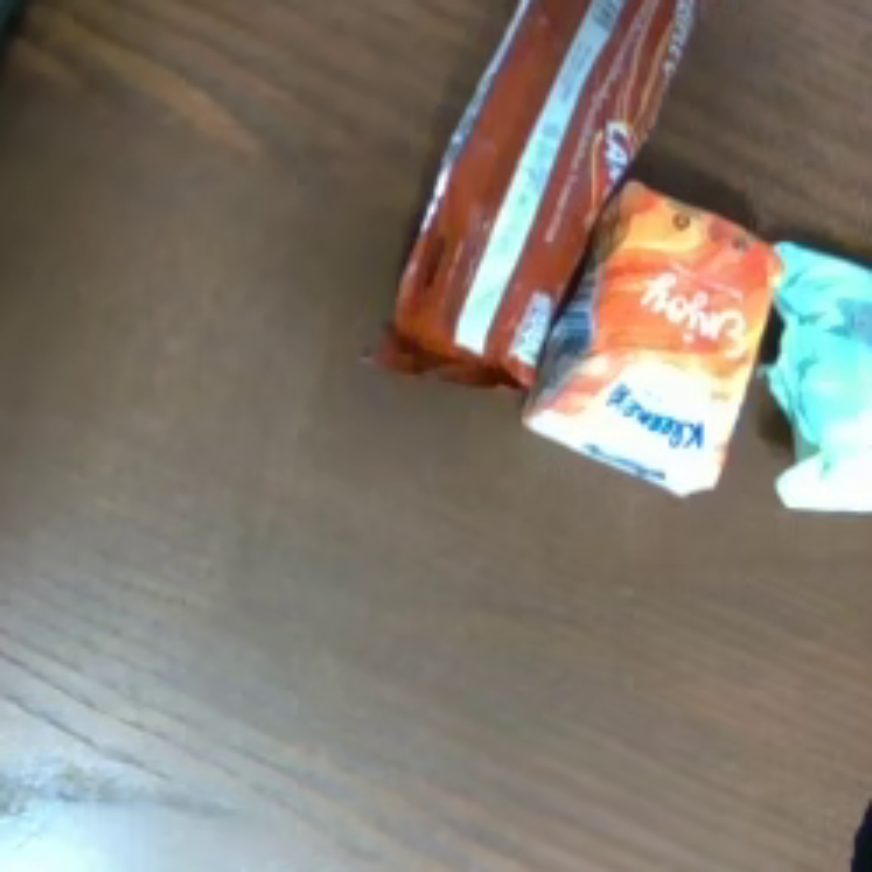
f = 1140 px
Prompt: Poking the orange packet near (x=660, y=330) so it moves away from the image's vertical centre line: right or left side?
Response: left

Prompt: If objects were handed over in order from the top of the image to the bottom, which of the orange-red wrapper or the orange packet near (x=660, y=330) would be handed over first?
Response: the orange-red wrapper

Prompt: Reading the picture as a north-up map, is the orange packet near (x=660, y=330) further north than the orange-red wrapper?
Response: no

